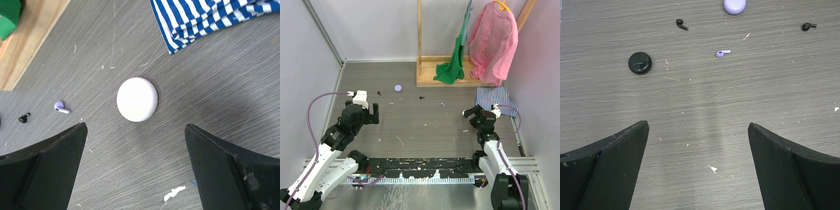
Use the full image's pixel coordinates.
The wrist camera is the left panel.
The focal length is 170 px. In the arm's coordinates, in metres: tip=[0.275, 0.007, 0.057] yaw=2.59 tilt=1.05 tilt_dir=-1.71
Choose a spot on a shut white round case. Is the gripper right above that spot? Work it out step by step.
Shut white round case: pixel (137, 99)
Going straight down, the gripper lands at: (160, 124)
Gap right in the image ≈ -0.019 m
Gap up in the image ≈ 0.027 m
Image right, in the arm's axes = (cos(yaw), sin(yaw)) = (cos(2.59), sin(2.59)) = (-0.852, 0.524)
Image up, in the arm's axes = (-sin(yaw), cos(yaw)) = (-0.524, -0.852)
Move = gap right × image right + gap up × image up = -0.019 × (-0.852, 0.524) + 0.027 × (-0.524, -0.852) = (0.002, -0.033) m
New position = tip + move = (0.275, 0.007) + (0.002, -0.033) = (0.277, -0.026) m
Distance to move = √(0.002² + (-0.033)²) = 0.033 m
Lined up (within 0.02 m)? 0.033 ≥ 0.02, so no
